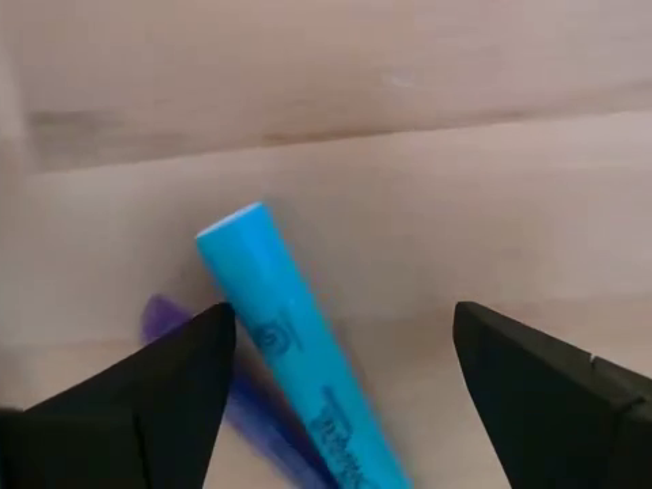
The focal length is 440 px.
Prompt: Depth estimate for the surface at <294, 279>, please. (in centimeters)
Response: 10.4 cm

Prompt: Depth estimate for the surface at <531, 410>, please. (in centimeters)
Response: 7.8 cm

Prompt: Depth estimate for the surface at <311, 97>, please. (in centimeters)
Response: 10.8 cm

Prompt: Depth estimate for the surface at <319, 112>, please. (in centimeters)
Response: 10.9 cm

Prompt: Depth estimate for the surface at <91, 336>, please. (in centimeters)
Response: 12.5 cm

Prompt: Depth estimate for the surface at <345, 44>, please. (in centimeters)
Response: 10.4 cm

